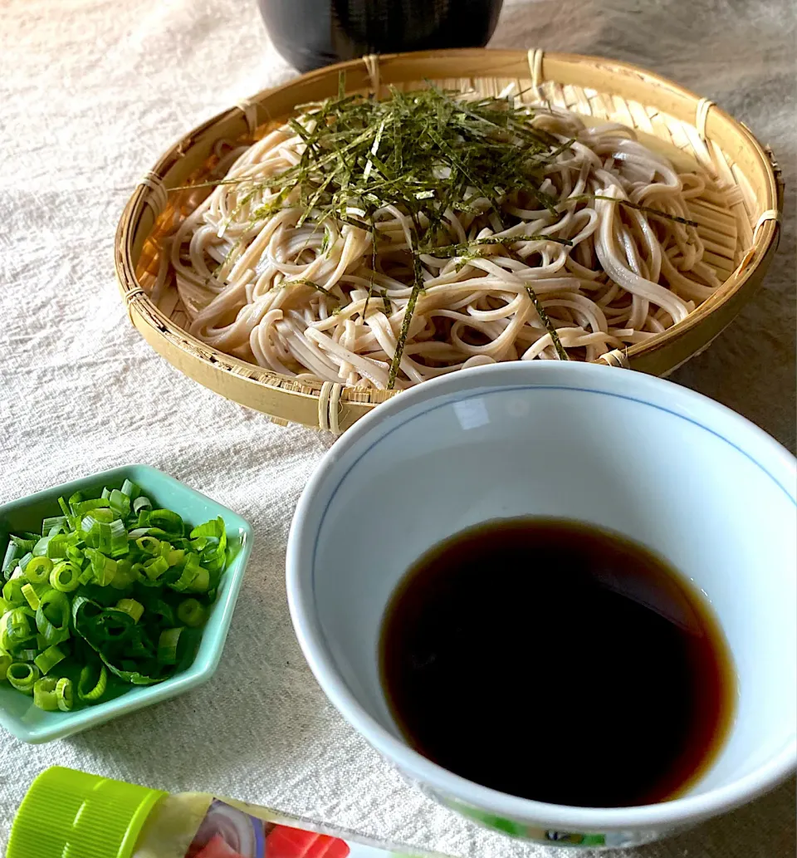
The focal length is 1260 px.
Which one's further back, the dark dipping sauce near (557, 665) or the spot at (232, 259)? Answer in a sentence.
The spot at (232, 259) is the farther one.
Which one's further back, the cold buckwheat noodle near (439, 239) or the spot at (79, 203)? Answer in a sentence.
The spot at (79, 203) is the farther one.
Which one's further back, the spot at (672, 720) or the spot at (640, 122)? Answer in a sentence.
The spot at (640, 122) is the farther one.
